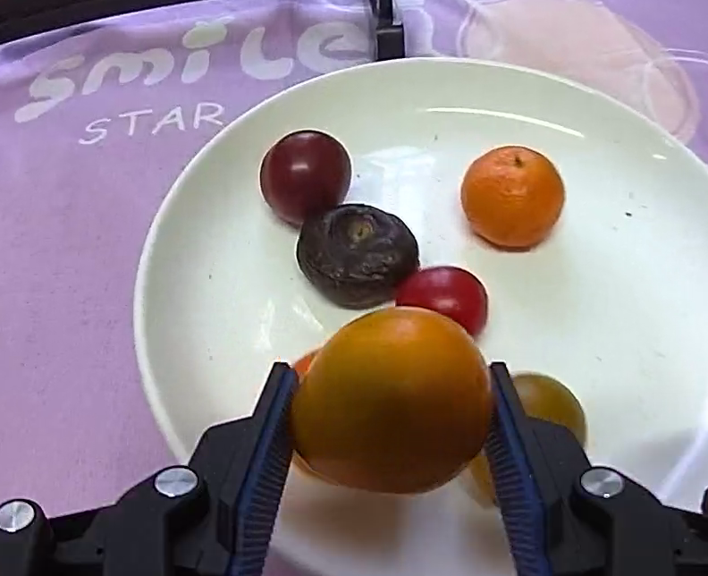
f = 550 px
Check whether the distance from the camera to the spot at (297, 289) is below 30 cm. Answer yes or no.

yes

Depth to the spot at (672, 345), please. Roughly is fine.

20 cm

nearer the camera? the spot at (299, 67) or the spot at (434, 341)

the spot at (434, 341)

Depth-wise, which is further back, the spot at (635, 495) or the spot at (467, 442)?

the spot at (467, 442)

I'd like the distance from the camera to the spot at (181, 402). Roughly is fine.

17 cm

